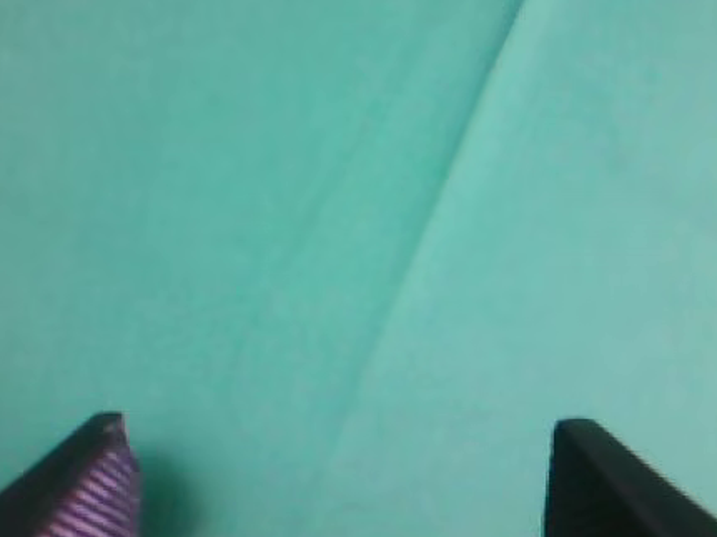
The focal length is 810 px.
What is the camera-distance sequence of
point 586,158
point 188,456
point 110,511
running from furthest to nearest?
1. point 586,158
2. point 188,456
3. point 110,511

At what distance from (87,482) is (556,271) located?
15.6 cm

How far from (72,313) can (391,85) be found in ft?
0.340

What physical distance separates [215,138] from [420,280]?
0.066 meters

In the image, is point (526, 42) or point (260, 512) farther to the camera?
point (526, 42)

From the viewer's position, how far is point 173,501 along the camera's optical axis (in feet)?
0.660

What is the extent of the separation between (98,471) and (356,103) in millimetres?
143

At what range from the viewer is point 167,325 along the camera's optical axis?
0.672 feet

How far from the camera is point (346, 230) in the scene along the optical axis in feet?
0.706

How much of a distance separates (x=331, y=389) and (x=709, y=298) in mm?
112

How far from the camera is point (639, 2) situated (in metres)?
0.245

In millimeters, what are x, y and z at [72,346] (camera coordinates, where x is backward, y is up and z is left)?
(-201, -19, 70)

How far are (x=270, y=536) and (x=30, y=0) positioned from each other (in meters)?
0.150

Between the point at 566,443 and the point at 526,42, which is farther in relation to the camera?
the point at 526,42

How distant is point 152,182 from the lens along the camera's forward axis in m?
0.209

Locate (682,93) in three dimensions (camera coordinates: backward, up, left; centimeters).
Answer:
(-24.3, 5.2, -9.6)

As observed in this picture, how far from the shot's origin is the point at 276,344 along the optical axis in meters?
0.209

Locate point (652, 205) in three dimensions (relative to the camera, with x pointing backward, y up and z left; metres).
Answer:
(-0.237, 0.018, -0.085)

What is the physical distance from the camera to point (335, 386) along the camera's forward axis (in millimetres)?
210

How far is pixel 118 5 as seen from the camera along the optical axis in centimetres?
21.5

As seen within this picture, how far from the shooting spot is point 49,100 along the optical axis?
208mm

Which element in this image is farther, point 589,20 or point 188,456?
point 589,20

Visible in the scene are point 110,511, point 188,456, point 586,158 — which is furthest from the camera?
point 586,158
